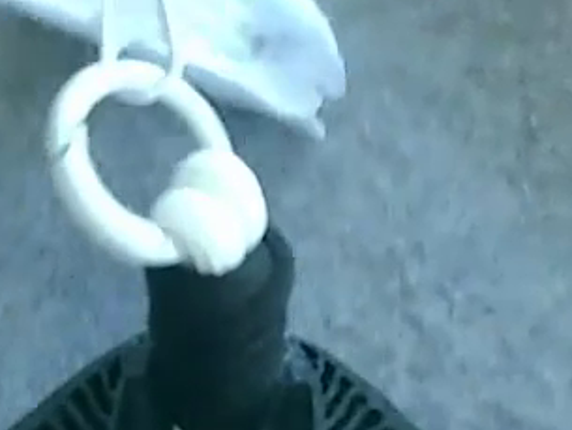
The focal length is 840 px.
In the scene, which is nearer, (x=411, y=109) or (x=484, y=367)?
(x=484, y=367)

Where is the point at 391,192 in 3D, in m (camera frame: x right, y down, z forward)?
(0.036, -0.008, 0.293)

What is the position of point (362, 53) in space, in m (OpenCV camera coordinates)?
(0.030, -0.063, 0.329)

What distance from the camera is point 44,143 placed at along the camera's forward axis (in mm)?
282

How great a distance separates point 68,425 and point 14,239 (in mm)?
169

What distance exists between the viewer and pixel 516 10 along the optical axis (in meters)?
0.355

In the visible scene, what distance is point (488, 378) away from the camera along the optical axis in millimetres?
260

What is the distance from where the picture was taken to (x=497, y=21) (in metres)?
0.350

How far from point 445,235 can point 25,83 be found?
0.509ft

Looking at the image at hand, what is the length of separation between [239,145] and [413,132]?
66 mm

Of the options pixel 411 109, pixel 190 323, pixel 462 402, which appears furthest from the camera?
pixel 411 109

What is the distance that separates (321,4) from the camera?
0.341 meters

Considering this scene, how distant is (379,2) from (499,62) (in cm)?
5.4

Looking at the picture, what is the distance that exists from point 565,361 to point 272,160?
0.377ft

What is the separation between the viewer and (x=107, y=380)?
0.370 feet

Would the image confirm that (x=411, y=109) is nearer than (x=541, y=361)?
No

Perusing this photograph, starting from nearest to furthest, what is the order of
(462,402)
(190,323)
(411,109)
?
(190,323), (462,402), (411,109)

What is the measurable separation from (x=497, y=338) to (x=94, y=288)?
0.126m

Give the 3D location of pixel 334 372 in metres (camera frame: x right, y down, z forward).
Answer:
(0.007, 0.022, 0.117)

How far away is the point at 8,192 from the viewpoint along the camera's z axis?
0.886ft

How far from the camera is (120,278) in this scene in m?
0.260

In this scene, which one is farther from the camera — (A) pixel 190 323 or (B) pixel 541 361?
(B) pixel 541 361

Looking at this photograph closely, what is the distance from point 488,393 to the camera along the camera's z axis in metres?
0.257
